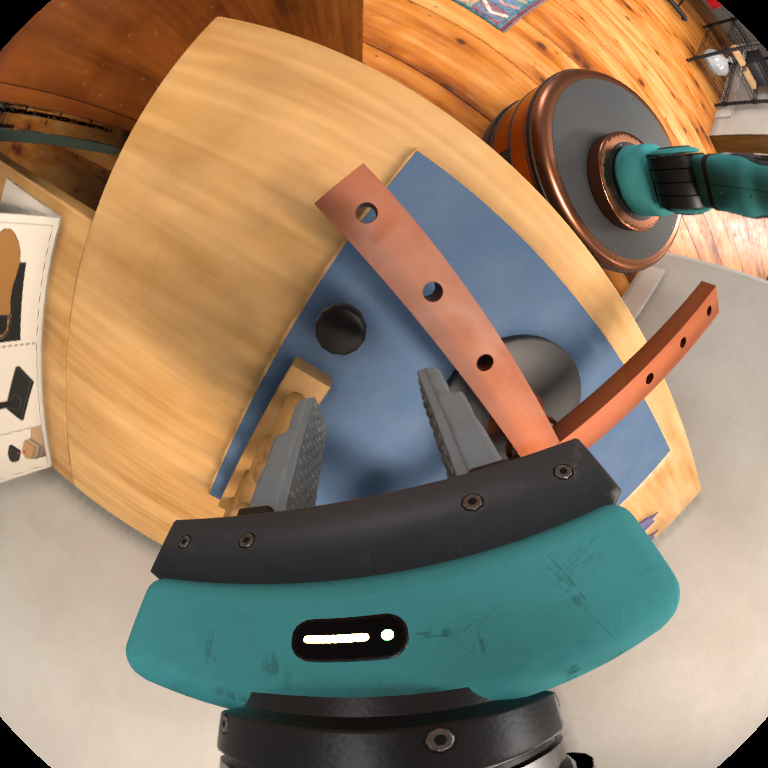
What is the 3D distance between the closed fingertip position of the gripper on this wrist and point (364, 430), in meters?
0.125

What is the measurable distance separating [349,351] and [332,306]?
0.033 metres

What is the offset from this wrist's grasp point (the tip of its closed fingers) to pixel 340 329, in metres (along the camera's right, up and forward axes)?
(-0.022, 0.045, 0.049)

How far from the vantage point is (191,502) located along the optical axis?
0.325 metres

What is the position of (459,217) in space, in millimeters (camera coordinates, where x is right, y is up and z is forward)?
(55, 121, 196)

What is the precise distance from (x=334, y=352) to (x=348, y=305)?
34mm

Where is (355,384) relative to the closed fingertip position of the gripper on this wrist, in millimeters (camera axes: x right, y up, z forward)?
(-16, 8, 99)

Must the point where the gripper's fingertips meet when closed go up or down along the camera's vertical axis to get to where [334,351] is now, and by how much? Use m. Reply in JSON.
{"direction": "up", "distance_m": 0.030}

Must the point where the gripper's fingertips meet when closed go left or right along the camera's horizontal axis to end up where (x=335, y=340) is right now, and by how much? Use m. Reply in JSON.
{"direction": "left", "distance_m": 0.026}

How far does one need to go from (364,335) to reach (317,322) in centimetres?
3.3

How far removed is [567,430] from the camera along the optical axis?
7.76 inches

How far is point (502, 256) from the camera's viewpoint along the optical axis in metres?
0.210

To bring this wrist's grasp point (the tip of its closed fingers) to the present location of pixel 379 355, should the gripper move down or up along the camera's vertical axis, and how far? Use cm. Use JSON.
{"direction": "up", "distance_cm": 3.1}

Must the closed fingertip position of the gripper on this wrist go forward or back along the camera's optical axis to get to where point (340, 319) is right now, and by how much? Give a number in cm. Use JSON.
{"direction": "forward", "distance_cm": 4.6}

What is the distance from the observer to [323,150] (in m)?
0.177

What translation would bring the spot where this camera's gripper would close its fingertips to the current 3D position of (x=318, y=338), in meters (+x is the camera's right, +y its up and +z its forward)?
(-0.037, 0.039, 0.051)

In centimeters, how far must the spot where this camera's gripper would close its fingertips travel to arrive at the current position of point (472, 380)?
6.0

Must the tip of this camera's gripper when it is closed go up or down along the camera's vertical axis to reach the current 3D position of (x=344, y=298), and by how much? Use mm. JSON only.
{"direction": "up", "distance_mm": 71}

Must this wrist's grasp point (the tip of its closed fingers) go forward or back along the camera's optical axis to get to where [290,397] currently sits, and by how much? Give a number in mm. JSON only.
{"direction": "forward", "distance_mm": 70}

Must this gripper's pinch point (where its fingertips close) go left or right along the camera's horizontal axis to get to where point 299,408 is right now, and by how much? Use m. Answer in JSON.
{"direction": "left", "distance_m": 0.033}
